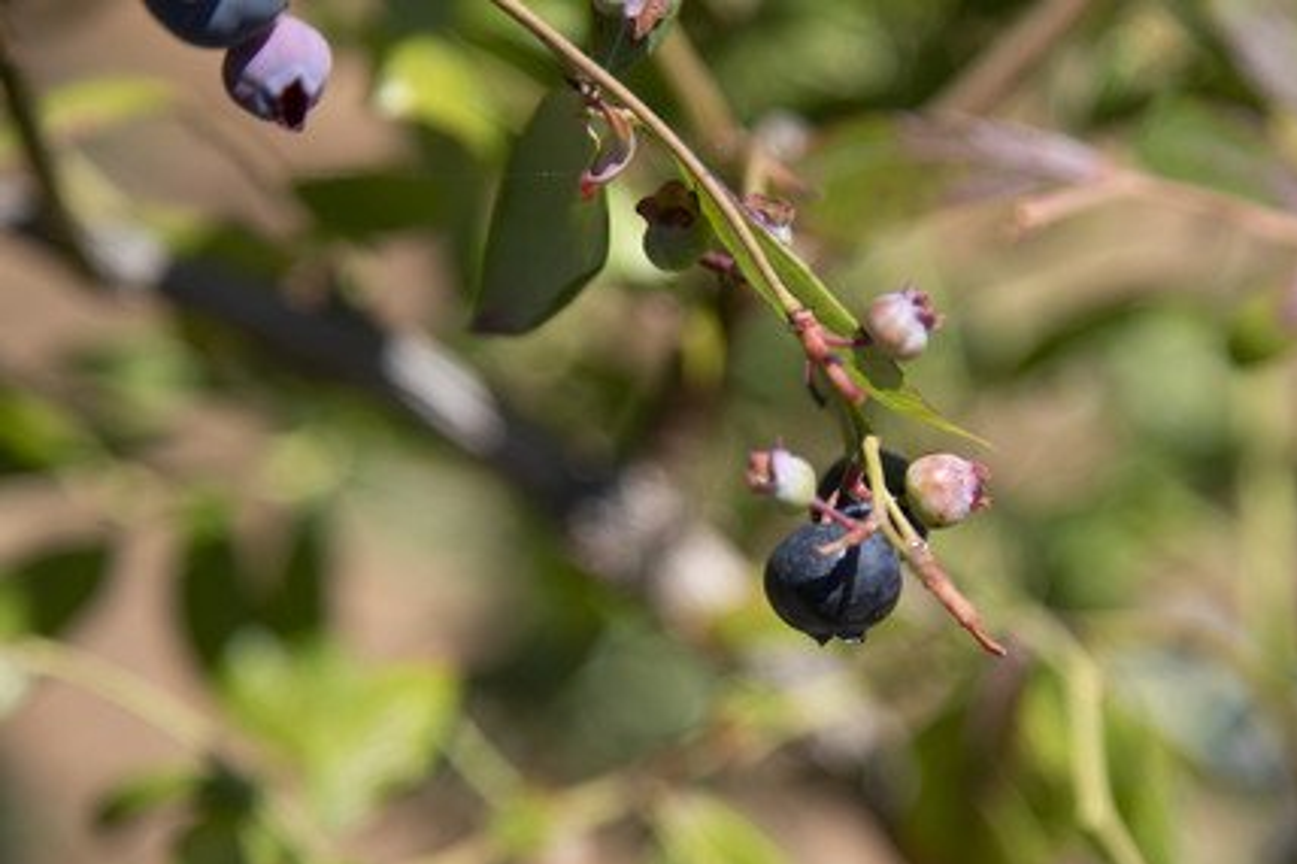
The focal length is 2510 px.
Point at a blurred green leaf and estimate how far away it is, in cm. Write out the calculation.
Location: (543, 222)
Edges: (516, 331), (574, 95)
Size in the image = sqrt((574 - 516)**2 + (331 - 95)**2) = 243 px
Real size ~ 2.4 cm
Distance = focal length * real size / size in the image = 2510 * 2.4 / 243 = 24.8 cm
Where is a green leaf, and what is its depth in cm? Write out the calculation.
Location: (822, 310)
Edges: (677, 165), (983, 441)
Size in the image = sqrt((983 - 677)**2 + (441 - 165)**2) = 412 px
Real size ~ 3.8 cm
Distance = focal length * real size / size in the image = 2510 * 3.8 / 412 = 23.2 cm
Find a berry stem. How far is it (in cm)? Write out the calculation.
Location: (919, 550)
Edges: (865, 438), (992, 653)
Size in the image = sqrt((992 - 865)**2 + (653 - 438)**2) = 250 px
Real size ~ 2.3 cm
Distance = focal length * real size / size in the image = 2510 * 2.3 / 250 = 23.1 cm
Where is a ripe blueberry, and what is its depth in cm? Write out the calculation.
Location: (831, 583)
Edges: (762, 577), (901, 586)
Size in the image = sqrt((901 - 762)**2 + (586 - 577)**2) = 139 px
Real size ~ 1.3 cm
Distance = focal length * real size / size in the image = 2510 * 1.3 / 139 = 23.5 cm
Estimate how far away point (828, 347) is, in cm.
23.1
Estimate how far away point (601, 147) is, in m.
0.245
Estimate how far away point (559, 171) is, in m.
0.246
